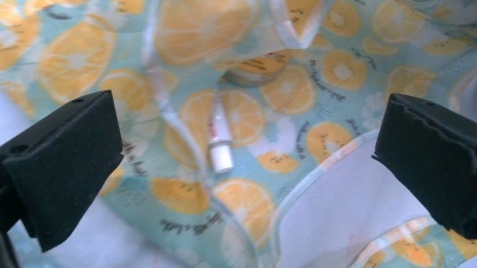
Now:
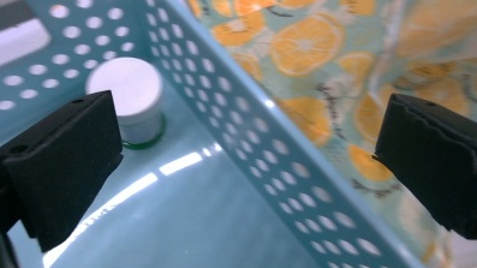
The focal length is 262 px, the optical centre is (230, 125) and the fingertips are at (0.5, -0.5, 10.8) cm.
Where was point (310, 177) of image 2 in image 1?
out of view
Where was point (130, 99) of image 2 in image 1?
out of view
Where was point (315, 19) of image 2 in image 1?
[87, 23]
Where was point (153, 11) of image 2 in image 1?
out of view
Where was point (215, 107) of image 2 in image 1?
out of view
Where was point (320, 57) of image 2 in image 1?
[91, 76]
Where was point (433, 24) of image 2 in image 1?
[190, 25]
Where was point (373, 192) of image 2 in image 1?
[191, 230]
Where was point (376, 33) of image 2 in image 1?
[137, 41]
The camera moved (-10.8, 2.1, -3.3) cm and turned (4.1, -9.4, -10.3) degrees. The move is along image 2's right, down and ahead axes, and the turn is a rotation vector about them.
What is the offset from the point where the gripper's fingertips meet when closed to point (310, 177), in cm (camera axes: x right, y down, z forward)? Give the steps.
Same point in image 1: out of view, so can't triangulate
Estimated depth ≈ 12.5 cm
Right of the camera = (x - centre x) × depth / focal length = (310 - 230) × 12.5 / 262 = 3.8 cm
Down from the camera = (y - centre y) × depth / focal length = (177 - 125) × 12.5 / 262 = 2.5 cm
From the fingertips = (right, down, depth) - fingertips = (3.8, 2.5, 12.5) - (0.5, -0.5, 10.8) = (3.3, 3.0, 1.7) cm
Between the fingers? no
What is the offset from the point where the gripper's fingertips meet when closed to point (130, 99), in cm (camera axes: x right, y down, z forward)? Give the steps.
Same point in image 1: out of view, so can't triangulate
Estimated depth ≈ 14.7 cm
Right of the camera = (x - centre x) × depth / focal length = (130 - 230) × 14.7 / 262 = -5.6 cm
Down from the camera = (y - centre y) × depth / focal length = (99 - 125) × 14.7 / 262 = -1.5 cm
From the fingertips = (right, down, depth) - fingertips = (-5.6, -1.5, 14.7) - (0.5, -0.5, 10.8) = (-6.1, -1.0, 3.9) cm
Between the fingers? no
